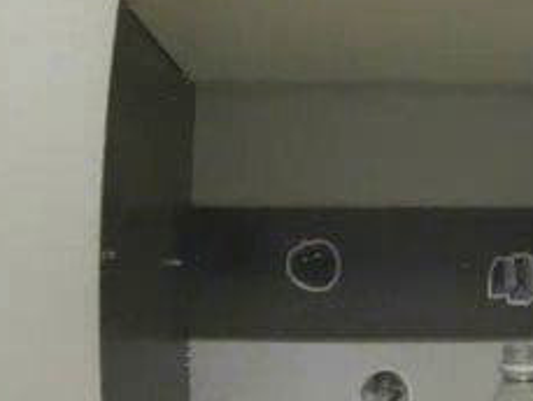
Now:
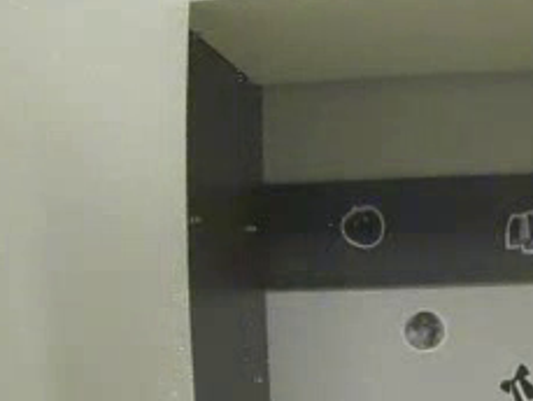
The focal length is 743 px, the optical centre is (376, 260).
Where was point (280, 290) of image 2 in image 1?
[208, 339]
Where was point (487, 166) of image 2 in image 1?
[469, 197]
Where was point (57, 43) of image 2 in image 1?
out of view
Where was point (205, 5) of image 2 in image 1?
out of view
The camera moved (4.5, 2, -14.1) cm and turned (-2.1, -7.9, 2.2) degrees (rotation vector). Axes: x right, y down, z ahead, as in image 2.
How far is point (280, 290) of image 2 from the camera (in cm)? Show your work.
In image 1: (208, 339)
Lens distortion: too large to triangulate
Depth by eye ≈ 73.2 cm
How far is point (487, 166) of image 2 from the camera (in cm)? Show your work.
In image 1: (469, 197)
Lens distortion: too large to triangulate
Depth by eye ≈ 71.6 cm
